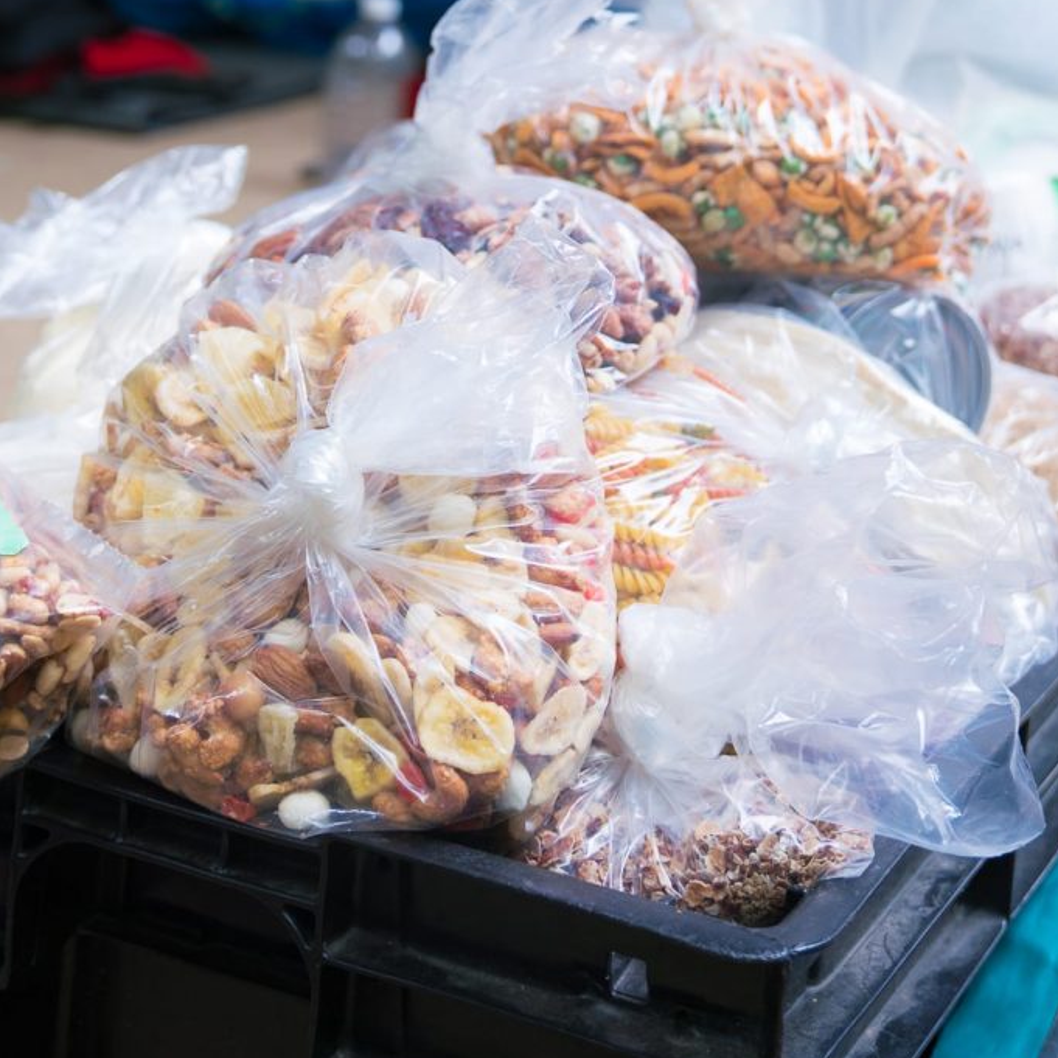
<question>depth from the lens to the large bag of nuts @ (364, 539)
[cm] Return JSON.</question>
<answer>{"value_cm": 106.4}</answer>
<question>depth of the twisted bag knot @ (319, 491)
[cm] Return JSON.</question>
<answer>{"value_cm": 104.8}</answer>
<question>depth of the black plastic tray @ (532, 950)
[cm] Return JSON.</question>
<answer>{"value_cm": 101.9}</answer>
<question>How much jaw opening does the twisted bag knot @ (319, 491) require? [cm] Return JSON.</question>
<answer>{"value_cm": 3.2}</answer>
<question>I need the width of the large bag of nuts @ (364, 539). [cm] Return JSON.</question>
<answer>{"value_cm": 17.7}</answer>
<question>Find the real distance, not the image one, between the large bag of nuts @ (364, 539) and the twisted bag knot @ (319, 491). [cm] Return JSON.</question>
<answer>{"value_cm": 2.7}</answer>
